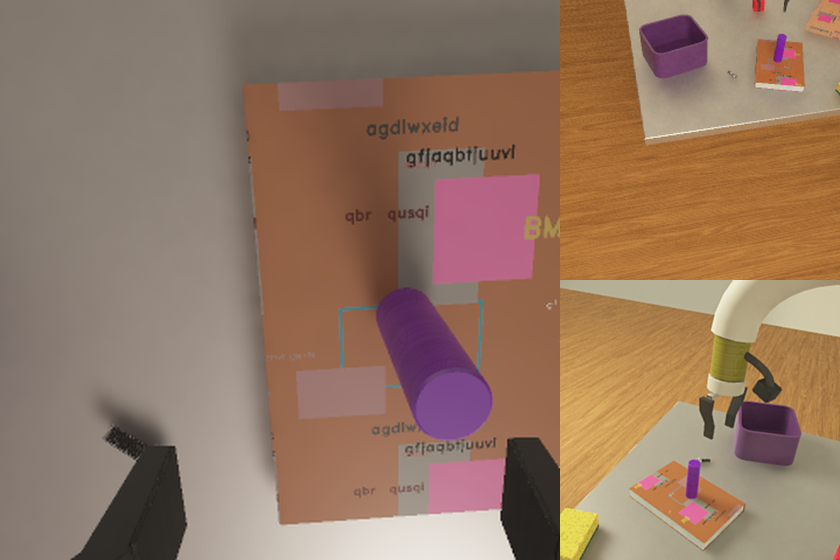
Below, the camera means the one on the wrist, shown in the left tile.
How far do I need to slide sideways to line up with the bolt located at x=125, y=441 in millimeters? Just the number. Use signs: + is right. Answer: -103
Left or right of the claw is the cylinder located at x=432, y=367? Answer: right
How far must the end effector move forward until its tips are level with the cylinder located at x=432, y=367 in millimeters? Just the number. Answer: 75
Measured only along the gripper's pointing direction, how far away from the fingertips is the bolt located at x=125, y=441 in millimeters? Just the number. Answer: 157
